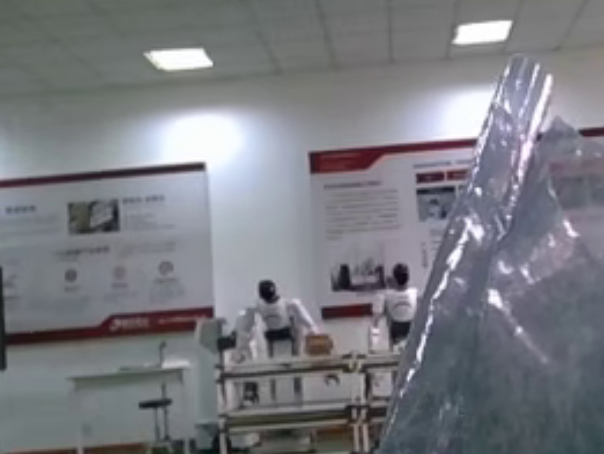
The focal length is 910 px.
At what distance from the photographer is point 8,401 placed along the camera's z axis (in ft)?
29.436

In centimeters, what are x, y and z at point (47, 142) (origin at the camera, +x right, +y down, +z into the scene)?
(-250.1, -84.2, 928.3)

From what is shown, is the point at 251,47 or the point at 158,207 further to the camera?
the point at 158,207

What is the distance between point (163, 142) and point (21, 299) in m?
2.046

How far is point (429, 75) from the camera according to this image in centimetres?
898.0

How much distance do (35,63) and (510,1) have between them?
168.13 inches

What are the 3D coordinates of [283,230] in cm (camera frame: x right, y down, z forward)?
(-16.3, 3.1, 896.2)

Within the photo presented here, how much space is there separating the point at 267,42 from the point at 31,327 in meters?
3.587

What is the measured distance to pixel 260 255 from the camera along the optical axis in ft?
29.383

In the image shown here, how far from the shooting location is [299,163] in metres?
9.026

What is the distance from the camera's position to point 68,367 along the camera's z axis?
8982 millimetres

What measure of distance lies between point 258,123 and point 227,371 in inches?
106.61

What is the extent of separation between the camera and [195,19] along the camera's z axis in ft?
24.905

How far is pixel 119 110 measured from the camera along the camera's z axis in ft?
30.363

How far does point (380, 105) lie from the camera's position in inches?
354.51

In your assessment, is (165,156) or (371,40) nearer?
(371,40)
